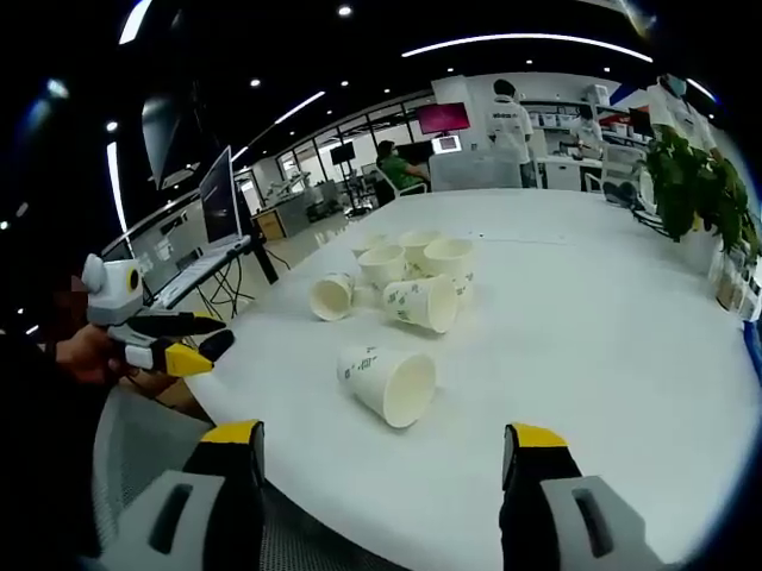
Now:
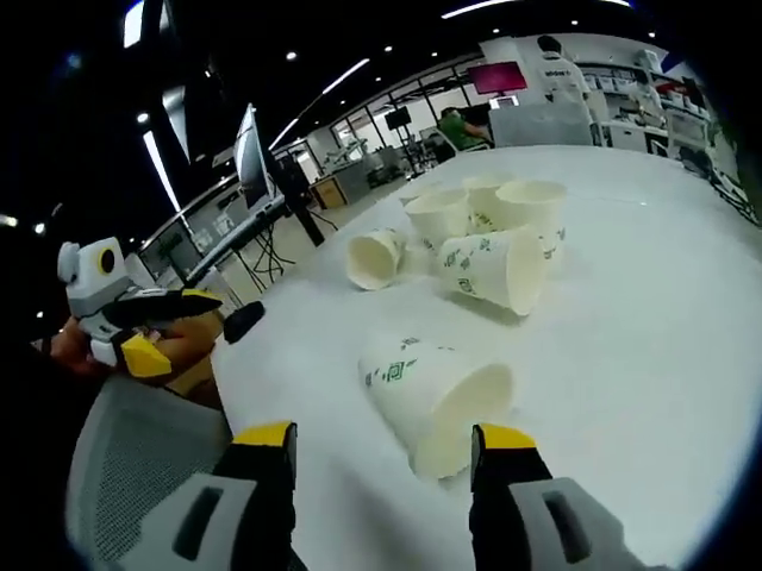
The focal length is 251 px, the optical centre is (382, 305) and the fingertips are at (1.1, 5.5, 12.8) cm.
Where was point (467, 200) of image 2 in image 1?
[403, 255]
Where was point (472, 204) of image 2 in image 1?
[407, 257]
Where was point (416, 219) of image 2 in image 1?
[366, 269]
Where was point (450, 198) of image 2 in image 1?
[391, 253]
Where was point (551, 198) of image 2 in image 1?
[463, 254]
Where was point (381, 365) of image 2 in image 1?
[356, 361]
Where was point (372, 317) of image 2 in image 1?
[333, 339]
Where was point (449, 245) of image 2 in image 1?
[390, 288]
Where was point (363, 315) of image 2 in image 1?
[327, 339]
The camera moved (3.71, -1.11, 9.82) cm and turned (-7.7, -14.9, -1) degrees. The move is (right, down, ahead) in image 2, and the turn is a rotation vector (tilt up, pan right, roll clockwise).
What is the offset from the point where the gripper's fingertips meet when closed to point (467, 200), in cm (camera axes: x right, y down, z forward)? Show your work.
Match in image 1: (403, 255)
Lens distortion: too large to triangulate
Estimated depth ≈ 23.1 cm
Right of the camera ≈ 8.7 cm
Down from the camera ≈ -10.8 cm
From the fingertips = (right, down, depth) - fingertips = (8.7, -10.8, 23.1) - (1.1, 5.5, 12.8) = (7.6, -16.3, 10.3) cm
Between the fingers? no
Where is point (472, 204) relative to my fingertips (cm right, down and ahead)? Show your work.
Match in image 1: (407, 257)
Lens distortion: too large to triangulate
Estimated depth ≈ 25.2 cm
Right of the camera ≈ 10.1 cm
Down from the camera ≈ -11.4 cm
From the fingertips = (right, down, depth) - fingertips = (10.1, -11.4, 25.2) - (1.1, 5.5, 12.8) = (9.0, -16.9, 12.4) cm
Between the fingers? no
